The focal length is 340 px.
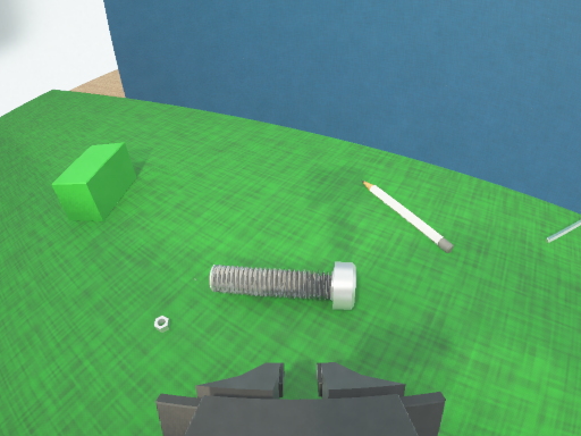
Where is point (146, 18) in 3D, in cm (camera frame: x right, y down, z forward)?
(-45.0, -61.7, 86.5)

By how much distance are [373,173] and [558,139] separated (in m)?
0.410

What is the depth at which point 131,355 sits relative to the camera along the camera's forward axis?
196mm

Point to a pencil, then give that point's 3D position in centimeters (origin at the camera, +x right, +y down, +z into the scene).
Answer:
(411, 218), at (10.2, 0.1, 27.4)

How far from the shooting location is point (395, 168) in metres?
0.347

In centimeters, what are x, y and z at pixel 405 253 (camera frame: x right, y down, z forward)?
(8.9, 2.8, 25.3)

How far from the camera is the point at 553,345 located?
0.171 meters

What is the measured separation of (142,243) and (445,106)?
1.810 ft

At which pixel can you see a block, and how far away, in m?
(95,182), 0.294 m

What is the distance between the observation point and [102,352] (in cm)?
19.7

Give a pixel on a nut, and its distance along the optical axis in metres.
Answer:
[160, 321], 0.215 metres

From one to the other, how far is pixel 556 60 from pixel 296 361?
1.893 ft

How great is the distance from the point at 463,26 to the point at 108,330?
0.630 metres

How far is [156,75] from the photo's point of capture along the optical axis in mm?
997

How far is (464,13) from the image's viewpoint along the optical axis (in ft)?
1.437

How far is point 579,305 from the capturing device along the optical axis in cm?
18.9

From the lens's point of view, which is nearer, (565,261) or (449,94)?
(565,261)

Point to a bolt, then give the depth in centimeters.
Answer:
(287,283), 21.2 centimeters

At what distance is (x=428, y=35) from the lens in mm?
500
